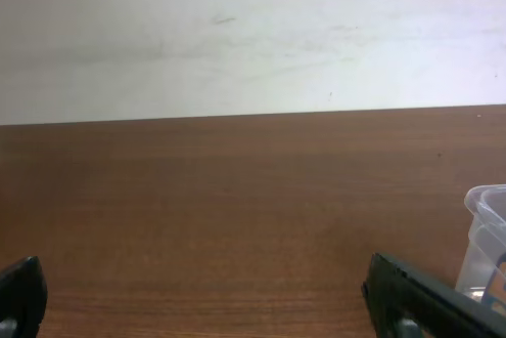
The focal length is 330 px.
In the gripper frame, what is the left/right and up/down move toward the container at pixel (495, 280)?
7.3 inches to the right; 3.7 inches down

What is the distance between the camera and the container?
8.4 inches

